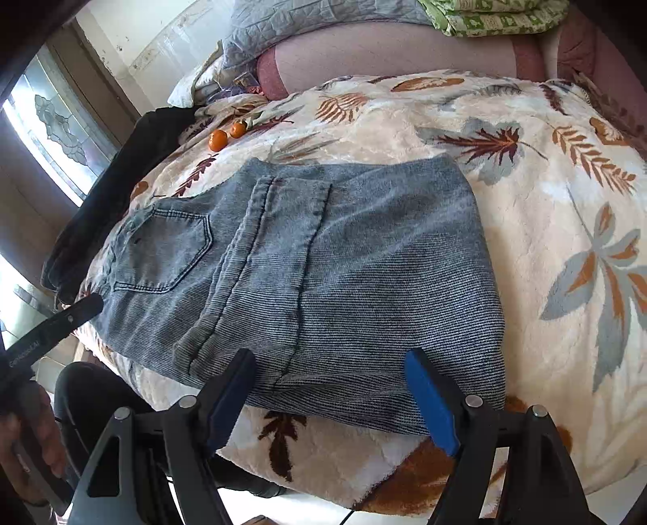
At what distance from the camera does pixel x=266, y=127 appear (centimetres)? Roughly 38.8 centimetres.
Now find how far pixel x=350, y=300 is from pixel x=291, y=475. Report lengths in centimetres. Just about 11.1 centimetres.
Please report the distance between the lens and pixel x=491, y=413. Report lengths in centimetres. Somewhere near 6.1 centimetres.
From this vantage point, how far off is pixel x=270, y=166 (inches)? Somewhere near 9.2 inches.
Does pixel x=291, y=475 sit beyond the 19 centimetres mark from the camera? no
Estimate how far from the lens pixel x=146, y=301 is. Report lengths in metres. Maybe 0.190 metres.
